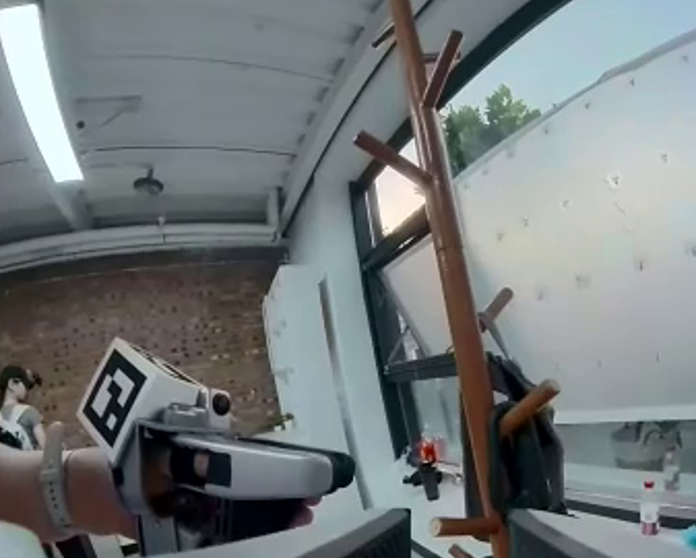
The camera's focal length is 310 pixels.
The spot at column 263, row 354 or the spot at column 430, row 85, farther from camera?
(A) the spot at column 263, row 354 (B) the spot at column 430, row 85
A
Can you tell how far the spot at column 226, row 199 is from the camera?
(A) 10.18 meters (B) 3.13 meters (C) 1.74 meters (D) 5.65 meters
B
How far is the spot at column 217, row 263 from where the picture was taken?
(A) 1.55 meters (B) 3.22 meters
B
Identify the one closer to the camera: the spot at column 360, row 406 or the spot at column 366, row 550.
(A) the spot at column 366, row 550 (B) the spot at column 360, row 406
A
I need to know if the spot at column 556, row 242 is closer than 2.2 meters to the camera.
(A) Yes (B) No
A
